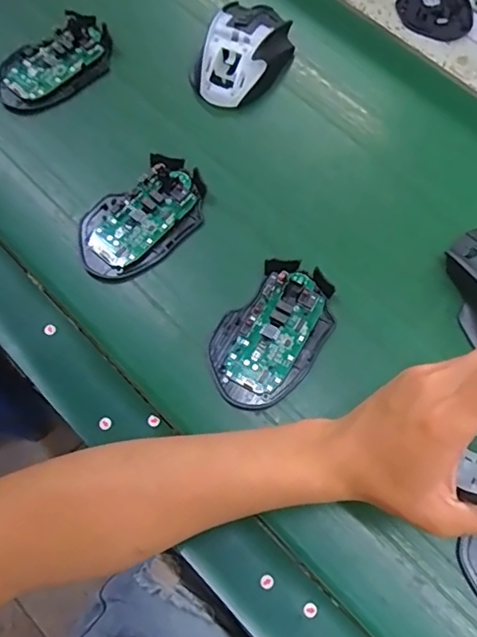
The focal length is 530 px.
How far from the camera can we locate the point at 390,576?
336 mm

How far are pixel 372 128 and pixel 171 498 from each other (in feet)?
1.19

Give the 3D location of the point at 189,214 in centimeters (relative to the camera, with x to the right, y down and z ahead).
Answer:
(-3.9, -8.4, 43.8)

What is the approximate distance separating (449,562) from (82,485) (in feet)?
0.79

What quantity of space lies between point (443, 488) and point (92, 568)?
204 mm

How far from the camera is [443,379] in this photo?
26.9 centimetres

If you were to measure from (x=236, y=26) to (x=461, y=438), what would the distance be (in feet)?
1.32

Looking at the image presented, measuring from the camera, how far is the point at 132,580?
1.759 ft

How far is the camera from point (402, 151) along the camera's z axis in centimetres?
46.7

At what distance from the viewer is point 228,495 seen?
30.6 centimetres

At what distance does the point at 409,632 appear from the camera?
327 millimetres

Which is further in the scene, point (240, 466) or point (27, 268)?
point (27, 268)

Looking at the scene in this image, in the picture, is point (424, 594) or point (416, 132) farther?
point (416, 132)

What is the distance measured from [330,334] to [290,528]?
14.2 centimetres

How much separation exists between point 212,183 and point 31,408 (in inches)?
29.03

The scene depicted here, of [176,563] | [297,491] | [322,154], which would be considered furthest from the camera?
[176,563]

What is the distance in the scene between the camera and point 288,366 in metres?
0.39

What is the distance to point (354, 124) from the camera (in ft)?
1.57

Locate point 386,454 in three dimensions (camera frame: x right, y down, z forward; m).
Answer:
(0.080, 0.073, 0.277)

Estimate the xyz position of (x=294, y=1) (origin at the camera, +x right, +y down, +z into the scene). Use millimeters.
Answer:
(56, -315, 530)

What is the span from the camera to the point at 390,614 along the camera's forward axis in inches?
13.03

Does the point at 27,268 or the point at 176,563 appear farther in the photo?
the point at 176,563

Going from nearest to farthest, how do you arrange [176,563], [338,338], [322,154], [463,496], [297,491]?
[463,496], [297,491], [338,338], [322,154], [176,563]
